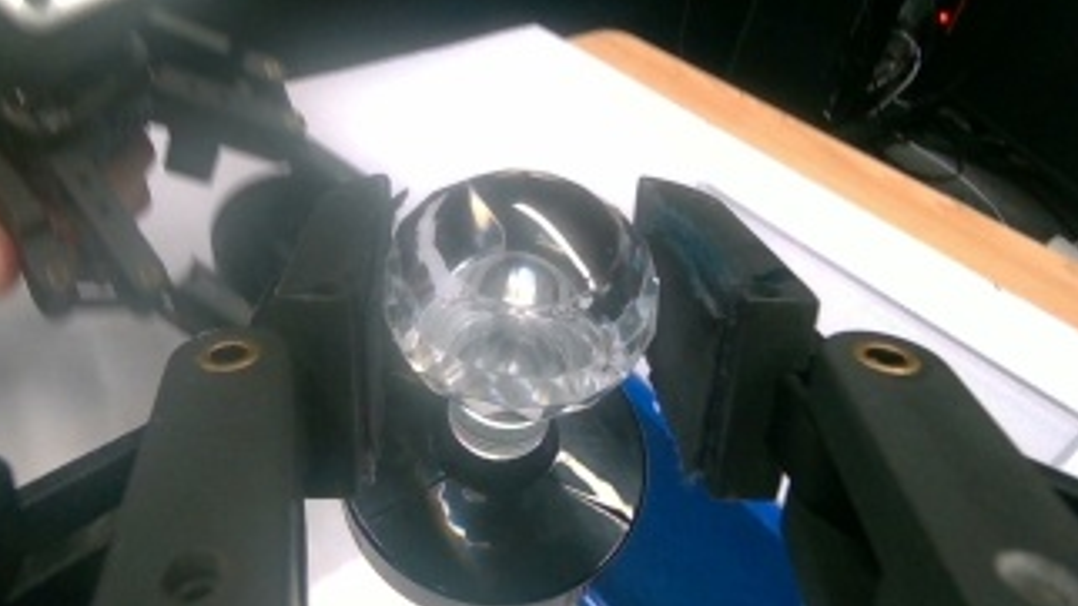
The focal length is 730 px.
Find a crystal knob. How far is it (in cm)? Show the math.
Pixel: (520, 276)
Endpoints: (416, 372), (621, 216)
Apparent size = sqrt((621 - 416)^2 + (372 - 216)^2) = 258 px
Actual size: about 3.1 cm
Depth = focal length * actual size / apparent size = 730 * 3.1 / 258 = 8.8 cm
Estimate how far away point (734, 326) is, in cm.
7.6
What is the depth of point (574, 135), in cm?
49.1
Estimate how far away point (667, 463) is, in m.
0.270
